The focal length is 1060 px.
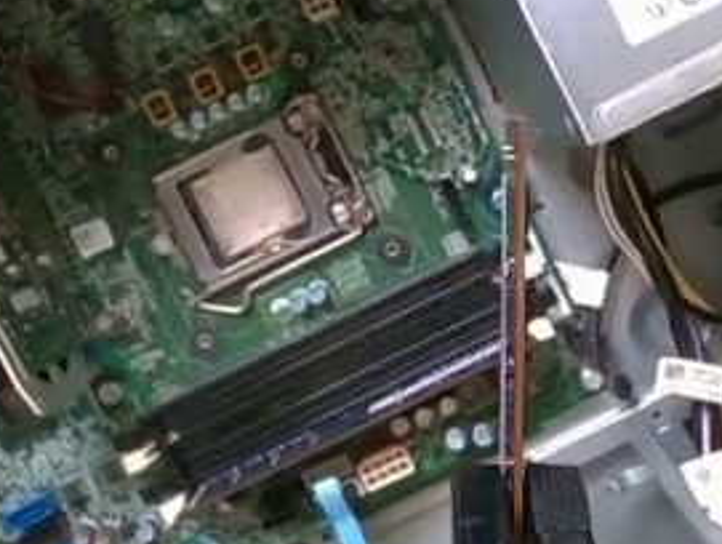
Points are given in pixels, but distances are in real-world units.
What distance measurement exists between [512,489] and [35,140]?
274 mm

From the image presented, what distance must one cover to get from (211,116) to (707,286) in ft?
0.626

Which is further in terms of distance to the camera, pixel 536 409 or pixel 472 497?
pixel 536 409

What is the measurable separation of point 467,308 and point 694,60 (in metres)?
0.162

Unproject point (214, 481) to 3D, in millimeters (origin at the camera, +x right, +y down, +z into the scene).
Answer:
(-50, 72, 375)

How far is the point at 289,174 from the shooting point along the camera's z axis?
1.223 feet

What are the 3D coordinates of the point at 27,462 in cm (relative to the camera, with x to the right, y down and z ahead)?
(-12.0, 6.8, 39.6)

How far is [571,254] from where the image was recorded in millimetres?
383

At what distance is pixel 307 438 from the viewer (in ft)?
1.211

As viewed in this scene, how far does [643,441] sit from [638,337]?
0.049m

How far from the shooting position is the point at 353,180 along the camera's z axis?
1.225 ft

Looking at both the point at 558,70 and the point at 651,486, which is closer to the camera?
the point at 558,70

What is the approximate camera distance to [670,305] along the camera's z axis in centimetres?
37.3

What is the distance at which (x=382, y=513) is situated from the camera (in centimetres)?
40.2

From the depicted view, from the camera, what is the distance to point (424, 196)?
377mm

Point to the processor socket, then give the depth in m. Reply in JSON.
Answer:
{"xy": [241, 212], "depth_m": 0.376}

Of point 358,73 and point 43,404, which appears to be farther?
point 358,73

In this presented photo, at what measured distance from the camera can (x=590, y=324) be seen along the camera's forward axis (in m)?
0.376
